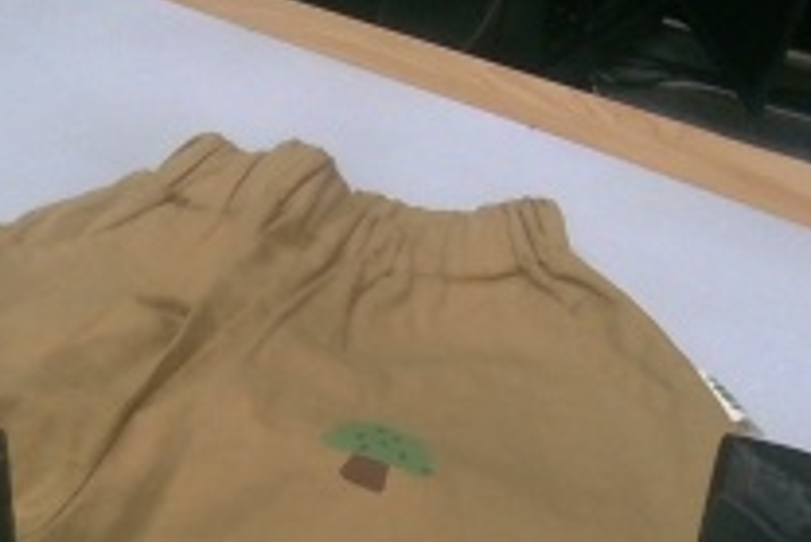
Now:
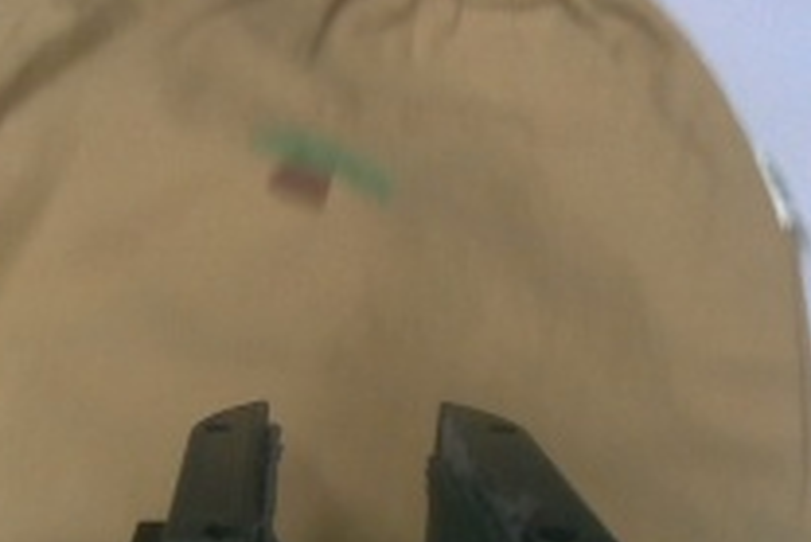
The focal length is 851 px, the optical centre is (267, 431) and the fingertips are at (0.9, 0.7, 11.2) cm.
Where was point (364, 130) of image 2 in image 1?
[398, 402]
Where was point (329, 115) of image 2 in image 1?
[370, 396]
